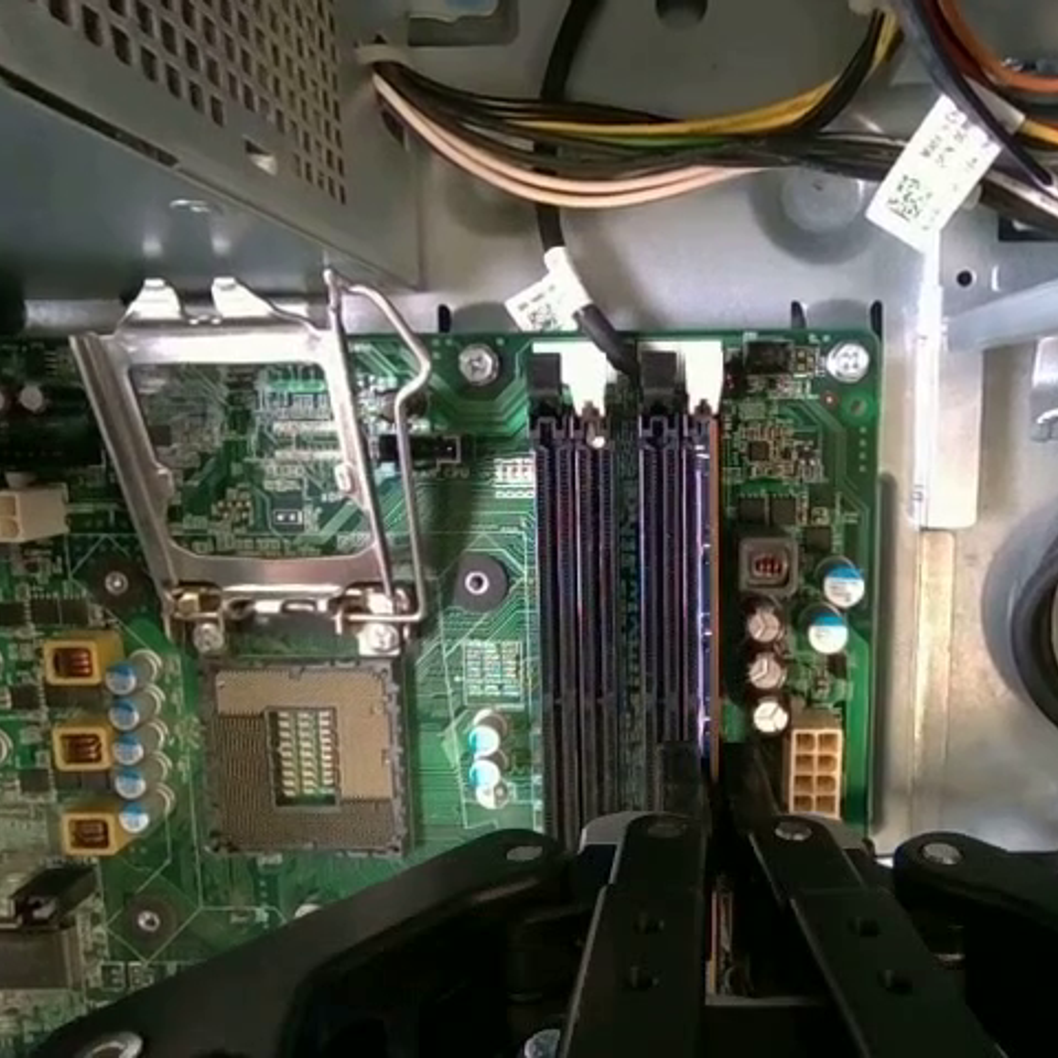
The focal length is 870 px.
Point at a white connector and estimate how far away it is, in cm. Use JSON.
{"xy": [14, 516], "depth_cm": 16.4}
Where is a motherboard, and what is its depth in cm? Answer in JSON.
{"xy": [635, 571], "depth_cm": 16.6}
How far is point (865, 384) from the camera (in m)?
0.170
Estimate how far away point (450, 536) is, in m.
0.175
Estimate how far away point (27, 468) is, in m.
0.173
